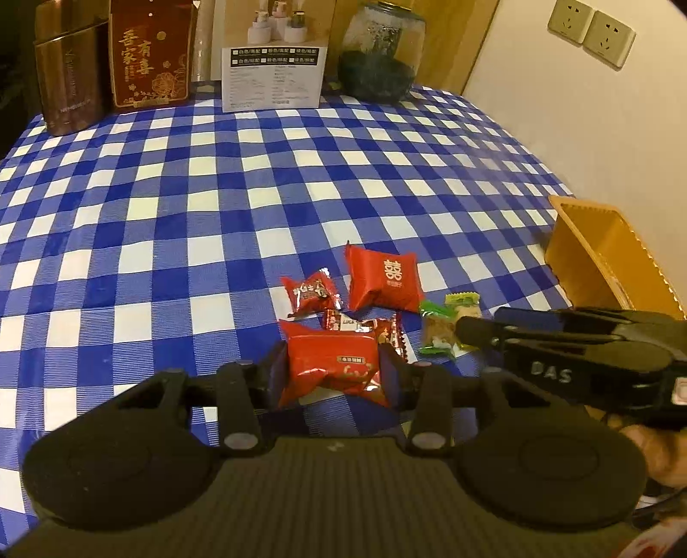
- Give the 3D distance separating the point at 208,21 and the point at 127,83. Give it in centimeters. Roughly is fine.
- 16 centimeters
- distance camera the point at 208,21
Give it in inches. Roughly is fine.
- 13 inches
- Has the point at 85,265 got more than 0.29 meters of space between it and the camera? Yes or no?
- no
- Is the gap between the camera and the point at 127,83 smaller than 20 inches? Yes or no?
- yes
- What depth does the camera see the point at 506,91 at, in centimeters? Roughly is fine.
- 50 centimeters
